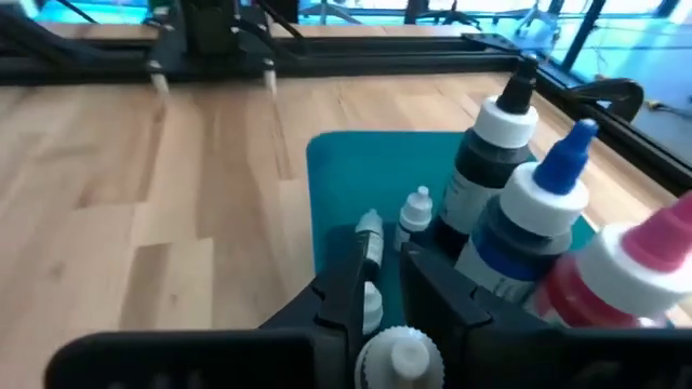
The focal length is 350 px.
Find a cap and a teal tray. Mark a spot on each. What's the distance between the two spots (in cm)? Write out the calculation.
Cap: at (558, 171), depth ≈ 11.9 cm
Teal tray: at (369, 165), depth ≈ 21.0 cm
Gap across the image ≈ 6.1 cm
Depth gap = 21.0 - 11.9 = 9.1 cm
Straight-line distance = sqrt(gap across the image^2 + depth gap^2) = sqrt(6.1^2 + 9.1^2) = 11.0 cm
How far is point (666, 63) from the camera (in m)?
2.90
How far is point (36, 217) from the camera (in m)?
0.21
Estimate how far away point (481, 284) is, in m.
0.15
